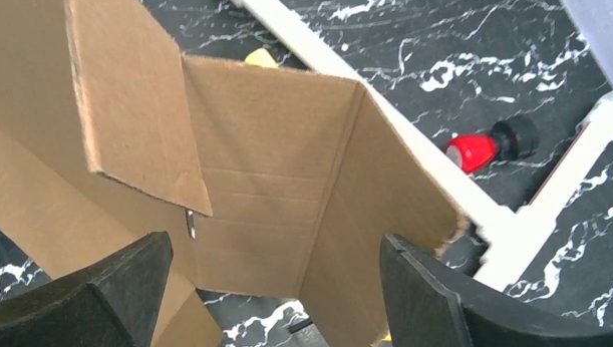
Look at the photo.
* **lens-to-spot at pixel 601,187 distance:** 43.8 cm
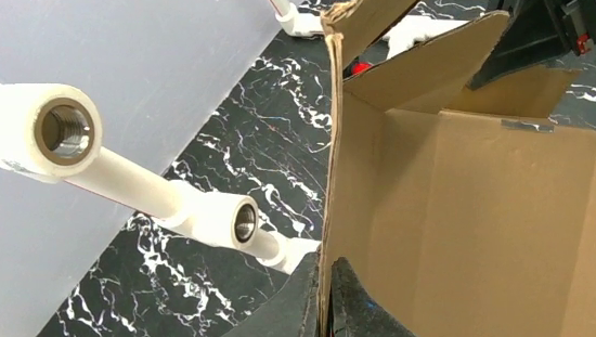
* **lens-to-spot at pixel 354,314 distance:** 9.0 cm
